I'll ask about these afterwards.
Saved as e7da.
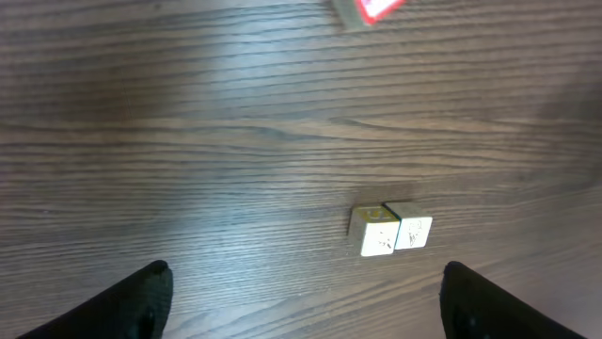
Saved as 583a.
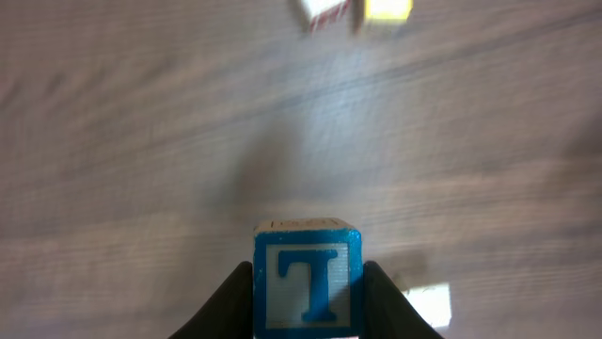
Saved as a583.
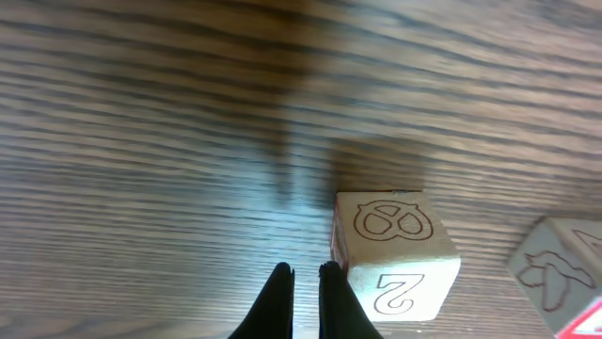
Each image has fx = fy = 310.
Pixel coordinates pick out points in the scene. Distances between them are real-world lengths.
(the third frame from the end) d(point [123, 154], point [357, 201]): 17.9 cm
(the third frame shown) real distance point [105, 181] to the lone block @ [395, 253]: 9.3 cm
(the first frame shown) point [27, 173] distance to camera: 18.3 cm
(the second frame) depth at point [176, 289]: 24.6 cm
